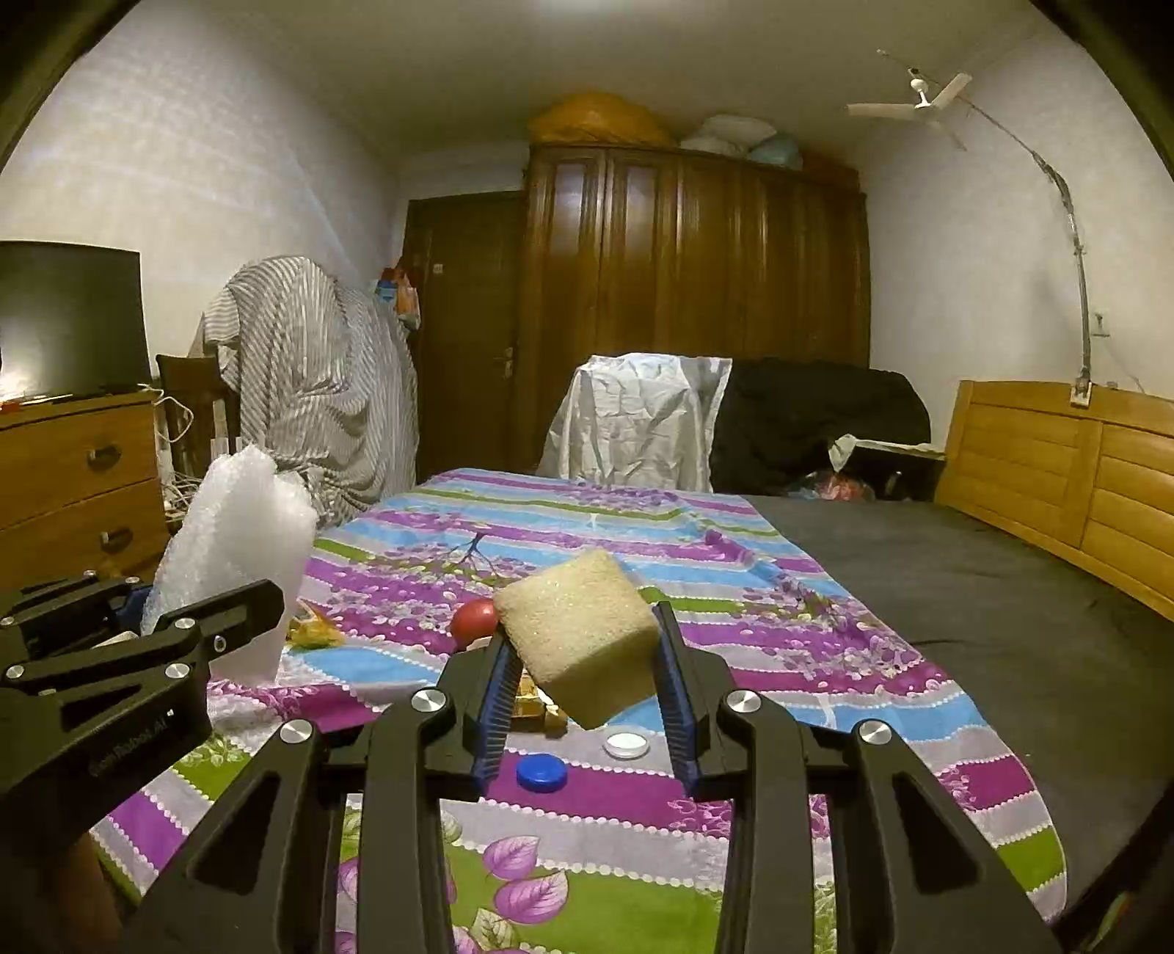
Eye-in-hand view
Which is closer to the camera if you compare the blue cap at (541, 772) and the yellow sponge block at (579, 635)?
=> the yellow sponge block
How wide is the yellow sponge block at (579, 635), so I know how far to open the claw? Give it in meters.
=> 0.031 m
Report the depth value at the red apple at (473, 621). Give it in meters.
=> 0.438 m
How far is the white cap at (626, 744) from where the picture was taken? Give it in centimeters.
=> 33.8 cm
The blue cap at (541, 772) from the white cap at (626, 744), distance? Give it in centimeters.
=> 8.5 cm
